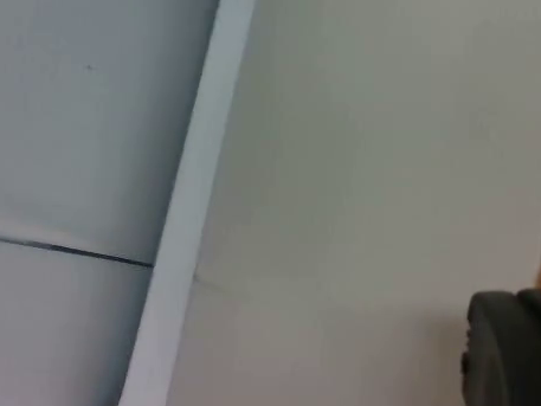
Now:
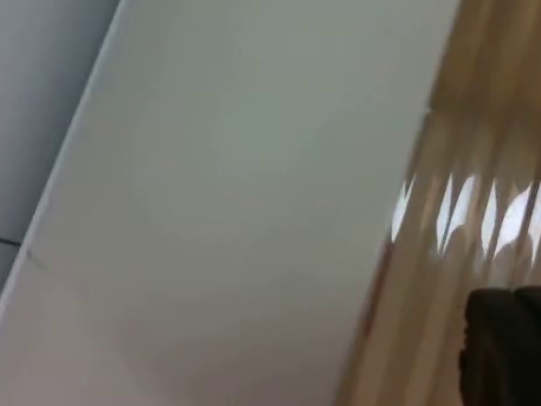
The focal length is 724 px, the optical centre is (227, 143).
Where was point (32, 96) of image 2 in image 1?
[143, 123]
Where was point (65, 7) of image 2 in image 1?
[162, 37]
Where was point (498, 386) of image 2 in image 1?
on the gripper
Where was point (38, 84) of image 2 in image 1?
[147, 112]
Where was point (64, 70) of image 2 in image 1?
[167, 95]
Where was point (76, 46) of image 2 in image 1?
[175, 72]
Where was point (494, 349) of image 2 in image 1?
on the gripper
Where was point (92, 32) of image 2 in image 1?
[188, 56]
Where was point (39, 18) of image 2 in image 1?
[141, 50]
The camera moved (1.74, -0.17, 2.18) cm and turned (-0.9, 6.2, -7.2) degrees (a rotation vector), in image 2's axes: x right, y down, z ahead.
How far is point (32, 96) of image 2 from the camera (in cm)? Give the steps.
In image 1: (143, 123)
Lens distortion: small
Corrected for the turn = (143, 123) rotated by (0.9, -6.2, 7.2) degrees = (66, 96)
Disparity in x = 66 − 32 = 34 px
Pixels from centre = 66 − 227 = -161 px
Depth = (focal length × move right − pixels from centre × move ahead) / disparity = (724 × 1.74 − (-161) × 2.18) / 34 = (1259.76 − (-350.98)) / 34 = 1610.74 / 34 = 47.4 cm
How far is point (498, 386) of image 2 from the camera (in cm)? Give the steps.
In image 1: it moves with the camera, so can't triangulate
Depth ≈ 10.0 cm
